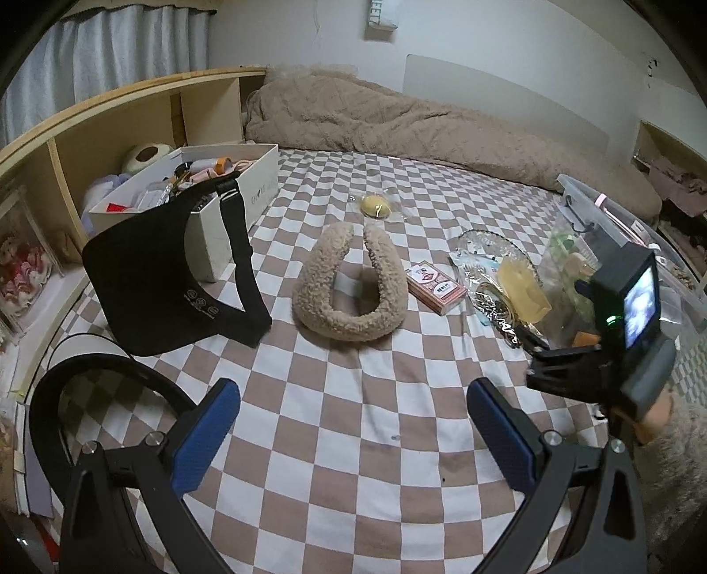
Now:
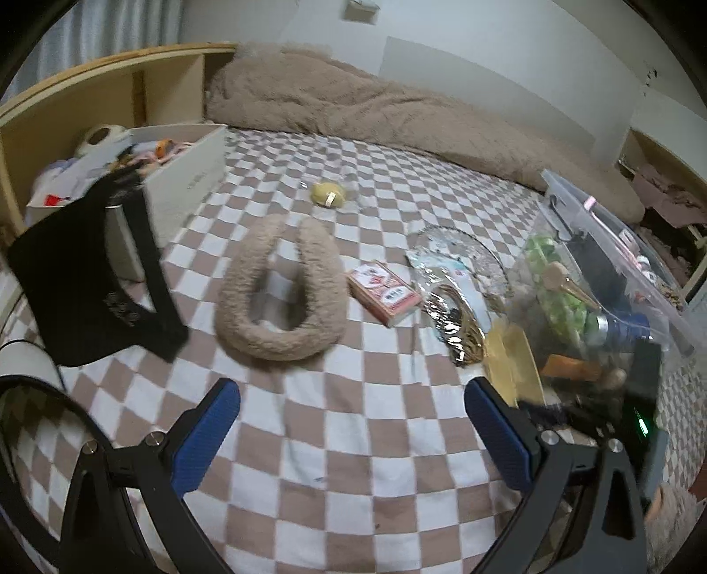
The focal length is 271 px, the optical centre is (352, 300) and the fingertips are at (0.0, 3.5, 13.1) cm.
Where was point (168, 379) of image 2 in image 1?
[253, 362]
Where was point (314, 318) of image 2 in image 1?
[386, 303]
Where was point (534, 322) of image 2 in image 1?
[562, 309]
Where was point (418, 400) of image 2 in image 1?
[470, 372]
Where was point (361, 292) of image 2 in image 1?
[415, 287]
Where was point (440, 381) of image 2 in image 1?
[486, 358]
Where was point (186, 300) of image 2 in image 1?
[264, 296]
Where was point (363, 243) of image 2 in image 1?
[411, 248]
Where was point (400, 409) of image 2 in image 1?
[456, 379]
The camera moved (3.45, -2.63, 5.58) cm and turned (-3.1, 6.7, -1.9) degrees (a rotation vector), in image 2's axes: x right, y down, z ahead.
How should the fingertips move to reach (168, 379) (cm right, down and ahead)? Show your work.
Match in image 1: (253, 362)
Lens distortion: too large to triangulate
Depth by eye ≈ 20.2 cm
Right of the camera ≈ -17.3 cm
Down from the camera ≈ 7.4 cm
Offset = (right, down, depth) - fingertips = (-17.3, 7.4, 20.2) - (0.0, 3.5, 13.1) = (-17.3, 3.9, 7.1) cm
Between the fingers? no
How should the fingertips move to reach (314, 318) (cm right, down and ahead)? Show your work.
Match in image 1: (386, 303)
Lens distortion: small
Corrected for the turn = (386, 303) rotated by (3.1, -6.7, 1.9) degrees = (354, 289)
Shift in x = 354 - 314 = 40 px
Pixels from centre = 354 - 352 = 2 px
Depth = (focal length · move right - pixels from centre · move ahead) / shift = (271 · 3.45 - 2 · 5.58) / 40 = (934.95 - 11.16) / 40 = 923.79 / 40 = 23.1 cm
Right of the camera = (x - centre x) · depth / focal length = (314 - 352) · 23.1 / 271 = -3.2 cm
Down from the camera = (y - centre y) · depth / focal length = (318 - 300) · 23.1 / 271 = 1.5 cm
Offset = (right, down, depth) - fingertips = (-3.2, 1.5, 23.1) - (0.0, 3.5, 13.1) = (-3.2, -2.0, 10.0) cm
Between the fingers? no
